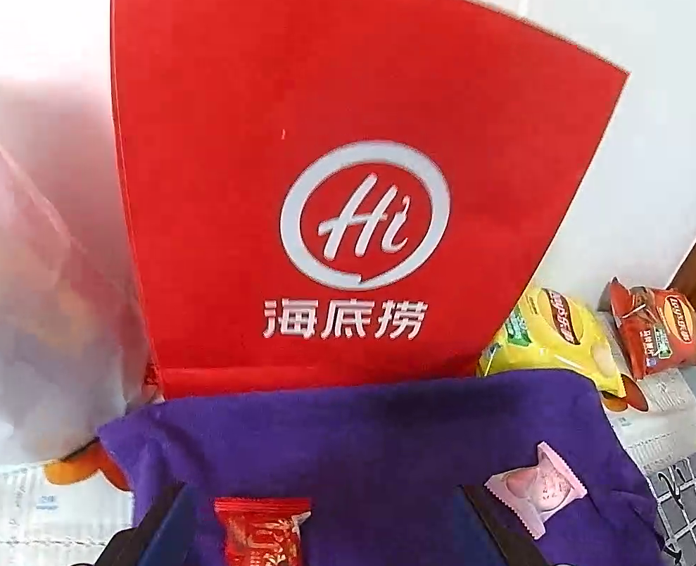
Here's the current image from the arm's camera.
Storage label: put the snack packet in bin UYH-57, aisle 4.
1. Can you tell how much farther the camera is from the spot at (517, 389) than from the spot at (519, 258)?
79 mm, approximately.
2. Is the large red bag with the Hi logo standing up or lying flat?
standing up
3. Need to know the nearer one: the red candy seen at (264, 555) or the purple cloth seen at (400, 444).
Should be the red candy.
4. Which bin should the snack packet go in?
UYH-57
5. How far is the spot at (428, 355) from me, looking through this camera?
That's 292 mm.
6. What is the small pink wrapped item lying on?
the purple cloth
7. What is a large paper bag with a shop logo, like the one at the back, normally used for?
carrying purchases or food
